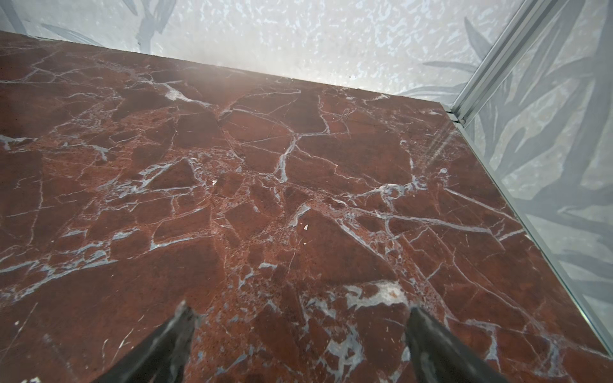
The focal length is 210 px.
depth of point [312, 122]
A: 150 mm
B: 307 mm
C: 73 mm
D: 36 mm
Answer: B
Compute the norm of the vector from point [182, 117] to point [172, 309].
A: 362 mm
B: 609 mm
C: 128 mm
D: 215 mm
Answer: D
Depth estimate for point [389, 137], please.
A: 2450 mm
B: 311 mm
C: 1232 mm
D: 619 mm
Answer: B
